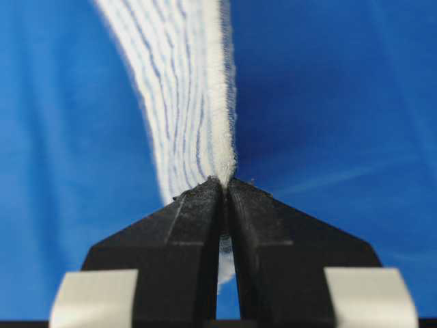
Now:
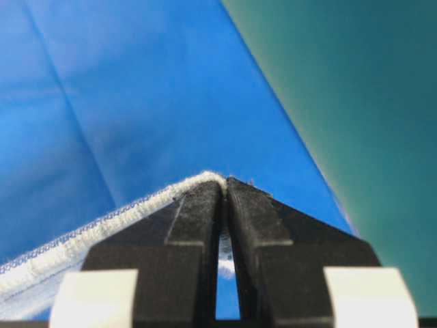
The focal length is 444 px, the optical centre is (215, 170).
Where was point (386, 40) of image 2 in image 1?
out of view
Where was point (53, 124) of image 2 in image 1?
out of view
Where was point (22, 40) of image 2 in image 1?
out of view
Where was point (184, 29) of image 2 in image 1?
out of view
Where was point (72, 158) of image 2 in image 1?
out of view
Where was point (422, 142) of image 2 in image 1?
out of view
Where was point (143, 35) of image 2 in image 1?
out of view
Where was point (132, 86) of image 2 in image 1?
out of view
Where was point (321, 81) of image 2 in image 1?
out of view
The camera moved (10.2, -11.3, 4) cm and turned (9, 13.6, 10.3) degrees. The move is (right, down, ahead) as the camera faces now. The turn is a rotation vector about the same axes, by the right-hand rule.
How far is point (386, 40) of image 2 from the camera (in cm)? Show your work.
In image 1: out of view, so can't triangulate
Estimated depth ≈ 31.0 cm
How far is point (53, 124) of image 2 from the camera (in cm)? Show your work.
In image 1: out of view, so can't triangulate
Estimated depth ≈ 37.6 cm
